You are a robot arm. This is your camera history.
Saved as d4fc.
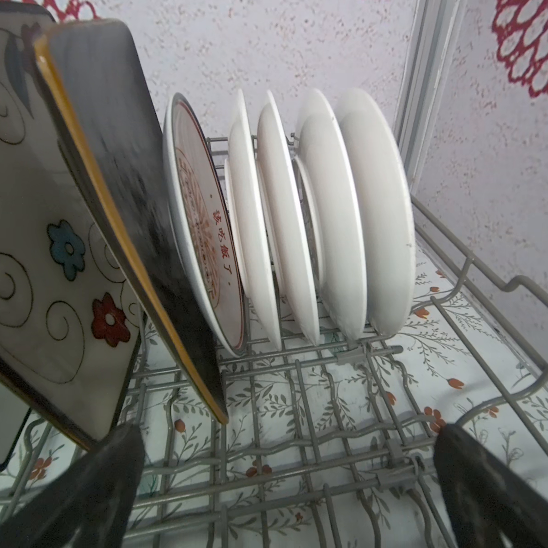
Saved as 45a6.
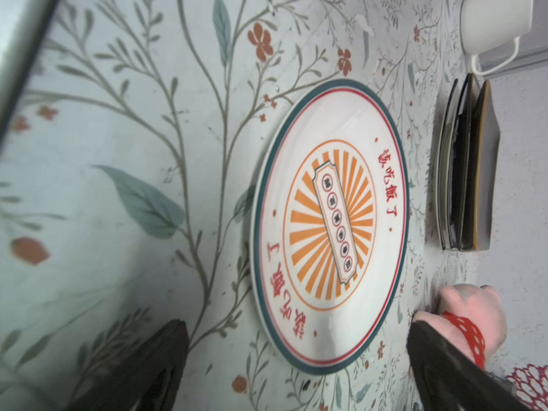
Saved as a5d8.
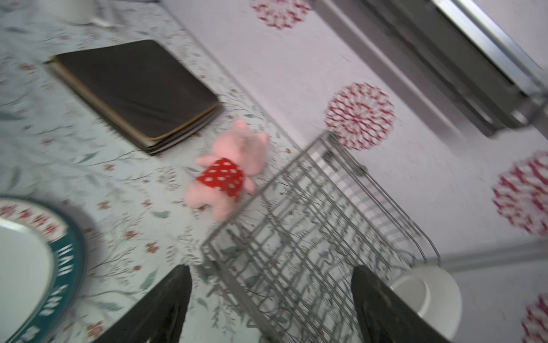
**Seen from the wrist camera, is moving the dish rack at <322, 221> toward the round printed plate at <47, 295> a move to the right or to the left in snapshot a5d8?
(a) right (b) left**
b

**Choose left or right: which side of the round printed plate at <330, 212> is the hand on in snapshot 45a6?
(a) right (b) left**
b

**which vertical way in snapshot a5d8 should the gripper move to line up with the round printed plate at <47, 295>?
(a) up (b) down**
b

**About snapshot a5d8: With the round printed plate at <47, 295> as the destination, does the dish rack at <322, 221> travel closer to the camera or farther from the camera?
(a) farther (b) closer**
b

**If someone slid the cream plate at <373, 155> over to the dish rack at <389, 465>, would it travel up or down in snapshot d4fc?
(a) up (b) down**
b

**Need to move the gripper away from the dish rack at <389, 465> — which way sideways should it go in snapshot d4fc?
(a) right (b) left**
b

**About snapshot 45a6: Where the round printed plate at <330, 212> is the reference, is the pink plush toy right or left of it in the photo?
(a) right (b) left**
a

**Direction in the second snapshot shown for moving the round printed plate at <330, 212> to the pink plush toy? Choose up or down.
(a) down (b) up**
a

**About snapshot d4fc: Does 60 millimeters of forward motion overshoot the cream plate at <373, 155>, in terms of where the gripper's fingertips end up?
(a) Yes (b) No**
b

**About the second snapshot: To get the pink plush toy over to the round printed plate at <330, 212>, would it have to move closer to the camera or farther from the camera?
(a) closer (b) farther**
a

